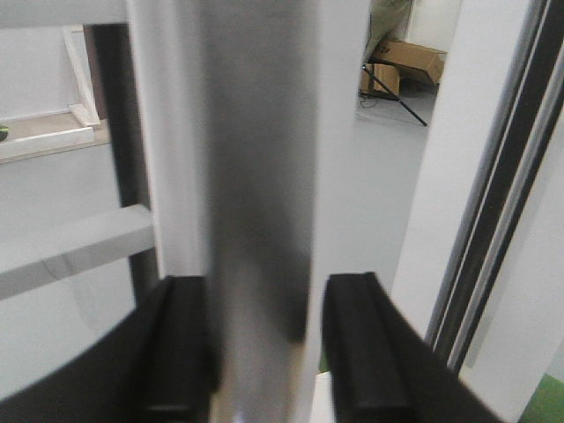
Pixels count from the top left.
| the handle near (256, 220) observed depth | 10 cm |
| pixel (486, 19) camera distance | 29 cm |
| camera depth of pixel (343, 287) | 10 cm |
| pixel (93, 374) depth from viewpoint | 7 cm |
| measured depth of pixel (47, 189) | 193 cm |
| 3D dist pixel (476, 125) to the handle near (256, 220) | 27 cm |
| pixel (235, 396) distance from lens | 10 cm |
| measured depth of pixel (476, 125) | 32 cm |
